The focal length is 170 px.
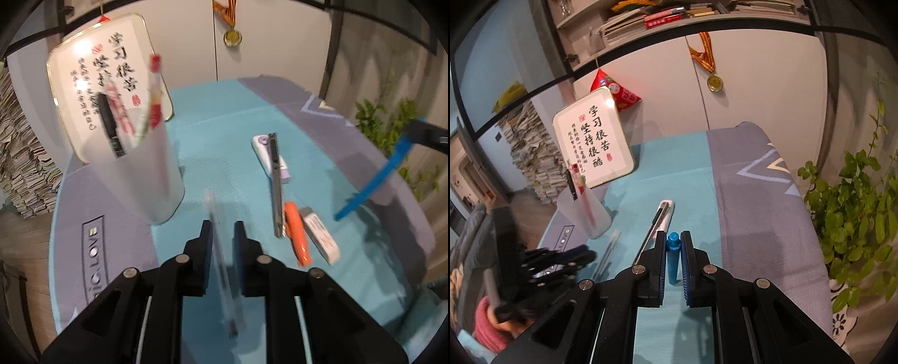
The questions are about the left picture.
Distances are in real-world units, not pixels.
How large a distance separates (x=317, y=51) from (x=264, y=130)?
2.165 feet

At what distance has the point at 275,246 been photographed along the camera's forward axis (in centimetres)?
14.6

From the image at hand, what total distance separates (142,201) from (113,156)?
5.0 centimetres

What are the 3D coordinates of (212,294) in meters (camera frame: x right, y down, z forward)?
(-0.010, 0.093, 0.121)

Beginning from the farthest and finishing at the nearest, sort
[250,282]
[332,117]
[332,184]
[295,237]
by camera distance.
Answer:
[332,117] → [332,184] → [295,237] → [250,282]

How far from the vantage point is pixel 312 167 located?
0.669 feet

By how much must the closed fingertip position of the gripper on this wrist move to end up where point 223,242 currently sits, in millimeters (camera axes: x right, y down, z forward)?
(-1, 20, 21)

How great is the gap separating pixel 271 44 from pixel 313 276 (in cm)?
70.1

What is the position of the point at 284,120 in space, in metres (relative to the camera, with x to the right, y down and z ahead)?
(0.103, -0.107, 0.270)

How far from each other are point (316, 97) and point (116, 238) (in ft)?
1.54

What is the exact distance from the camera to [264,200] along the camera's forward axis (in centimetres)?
17.7

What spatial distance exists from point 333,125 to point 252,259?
0.31 m

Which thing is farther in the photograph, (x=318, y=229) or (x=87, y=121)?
(x=87, y=121)

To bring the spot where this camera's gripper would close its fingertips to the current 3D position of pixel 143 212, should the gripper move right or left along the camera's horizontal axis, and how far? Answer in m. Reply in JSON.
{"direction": "left", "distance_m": 0.072}

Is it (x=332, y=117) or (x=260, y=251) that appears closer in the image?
(x=260, y=251)

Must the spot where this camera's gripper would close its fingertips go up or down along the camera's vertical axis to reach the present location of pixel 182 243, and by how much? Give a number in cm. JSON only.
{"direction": "down", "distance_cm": 2.2}

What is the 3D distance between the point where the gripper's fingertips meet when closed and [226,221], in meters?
0.03

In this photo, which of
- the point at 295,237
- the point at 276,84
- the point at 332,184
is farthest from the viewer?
the point at 276,84

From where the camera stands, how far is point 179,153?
22.5 centimetres

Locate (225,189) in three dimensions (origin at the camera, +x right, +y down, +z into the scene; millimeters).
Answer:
(1, 7, 188)

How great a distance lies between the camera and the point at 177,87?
0.52 metres

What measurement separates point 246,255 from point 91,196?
0.22 metres

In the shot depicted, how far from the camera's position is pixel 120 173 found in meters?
0.10

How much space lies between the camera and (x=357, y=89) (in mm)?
525

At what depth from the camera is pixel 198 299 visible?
119 millimetres

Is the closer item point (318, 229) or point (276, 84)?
point (318, 229)

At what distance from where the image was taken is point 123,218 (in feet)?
0.55
